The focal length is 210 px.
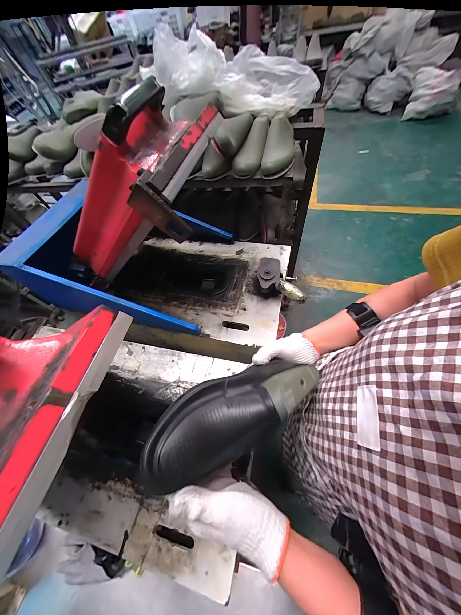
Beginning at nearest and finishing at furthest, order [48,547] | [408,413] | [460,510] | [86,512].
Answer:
[460,510], [408,413], [86,512], [48,547]

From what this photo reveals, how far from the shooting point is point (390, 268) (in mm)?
1728

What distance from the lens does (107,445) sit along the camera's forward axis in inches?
18.78

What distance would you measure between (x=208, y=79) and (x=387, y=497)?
38.31 inches

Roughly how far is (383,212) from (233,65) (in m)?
2.09

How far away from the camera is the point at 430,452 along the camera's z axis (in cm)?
16.2

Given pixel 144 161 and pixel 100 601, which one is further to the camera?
pixel 100 601

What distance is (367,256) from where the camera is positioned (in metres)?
1.81

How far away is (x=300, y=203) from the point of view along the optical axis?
98.3 cm

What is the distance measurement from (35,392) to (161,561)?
0.42 m

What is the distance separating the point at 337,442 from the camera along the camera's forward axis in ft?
0.83

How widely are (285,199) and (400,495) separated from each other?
702 millimetres

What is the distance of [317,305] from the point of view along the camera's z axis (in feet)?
5.28

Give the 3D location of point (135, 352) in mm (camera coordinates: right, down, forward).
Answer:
(-273, 130, 595)

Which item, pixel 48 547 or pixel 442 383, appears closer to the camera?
pixel 442 383

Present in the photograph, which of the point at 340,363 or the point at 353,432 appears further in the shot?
the point at 340,363

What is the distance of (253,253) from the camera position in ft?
2.43

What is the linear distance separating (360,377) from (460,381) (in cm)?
9.2

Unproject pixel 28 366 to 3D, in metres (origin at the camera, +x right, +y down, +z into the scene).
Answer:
(-0.208, 0.061, 0.213)

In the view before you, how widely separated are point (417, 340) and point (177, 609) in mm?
729

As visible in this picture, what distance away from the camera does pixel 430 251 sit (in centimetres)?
28.2

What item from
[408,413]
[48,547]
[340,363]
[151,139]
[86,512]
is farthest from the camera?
[48,547]

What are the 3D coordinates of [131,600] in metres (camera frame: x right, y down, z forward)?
(-0.217, 0.641, 0.455)
